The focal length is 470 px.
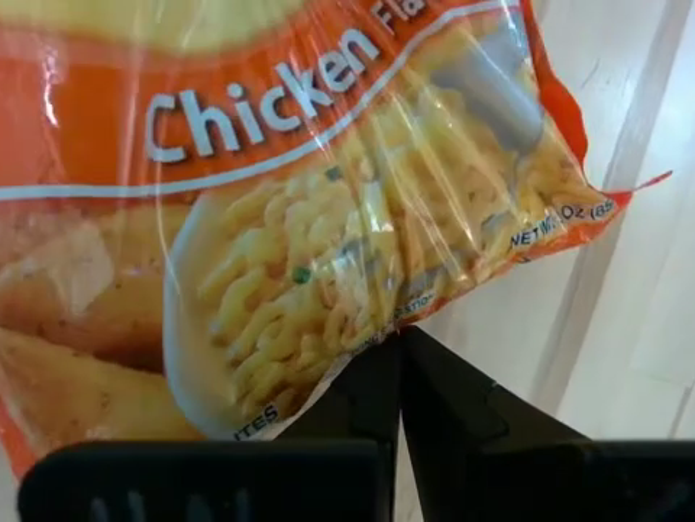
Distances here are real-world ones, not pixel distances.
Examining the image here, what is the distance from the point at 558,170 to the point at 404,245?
1.33 inches

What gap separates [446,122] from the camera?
0.08 m

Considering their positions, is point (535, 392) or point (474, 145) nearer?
point (474, 145)

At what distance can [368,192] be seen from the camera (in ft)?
0.25

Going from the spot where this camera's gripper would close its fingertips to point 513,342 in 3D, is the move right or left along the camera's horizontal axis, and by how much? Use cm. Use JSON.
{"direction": "right", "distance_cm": 3.3}

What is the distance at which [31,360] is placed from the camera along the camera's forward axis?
65 mm

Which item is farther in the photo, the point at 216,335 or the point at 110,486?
the point at 216,335

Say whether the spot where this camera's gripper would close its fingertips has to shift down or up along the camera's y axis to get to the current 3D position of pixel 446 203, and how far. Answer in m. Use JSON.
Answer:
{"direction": "up", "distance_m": 0.030}

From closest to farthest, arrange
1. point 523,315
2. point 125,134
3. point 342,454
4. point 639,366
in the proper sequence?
point 342,454
point 125,134
point 523,315
point 639,366

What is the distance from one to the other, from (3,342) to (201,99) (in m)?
0.04

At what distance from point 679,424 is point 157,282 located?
18.3cm

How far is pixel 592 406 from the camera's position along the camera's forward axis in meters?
0.14

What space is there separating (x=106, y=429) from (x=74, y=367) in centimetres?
1.0

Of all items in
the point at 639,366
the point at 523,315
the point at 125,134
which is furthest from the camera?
the point at 639,366

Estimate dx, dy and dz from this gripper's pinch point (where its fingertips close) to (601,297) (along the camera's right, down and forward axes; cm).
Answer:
(6.6, -0.9, 3.1)

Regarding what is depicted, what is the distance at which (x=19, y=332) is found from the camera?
0.214ft

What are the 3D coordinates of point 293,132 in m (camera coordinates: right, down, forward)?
(-0.008, -0.020, 0.072)

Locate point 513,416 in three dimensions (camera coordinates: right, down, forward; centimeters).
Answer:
(2.3, 2.1, 6.3)

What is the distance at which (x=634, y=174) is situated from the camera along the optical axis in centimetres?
15.0

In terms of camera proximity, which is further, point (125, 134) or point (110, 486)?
point (125, 134)

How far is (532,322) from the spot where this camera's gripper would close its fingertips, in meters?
0.04

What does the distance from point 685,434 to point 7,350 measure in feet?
0.67

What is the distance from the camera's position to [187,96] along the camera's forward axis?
0.07 m

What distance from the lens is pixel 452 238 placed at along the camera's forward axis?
0.08 m

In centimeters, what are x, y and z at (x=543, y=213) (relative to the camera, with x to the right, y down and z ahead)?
(3.7, -0.9, 8.7)

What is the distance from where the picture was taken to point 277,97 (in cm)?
7.2
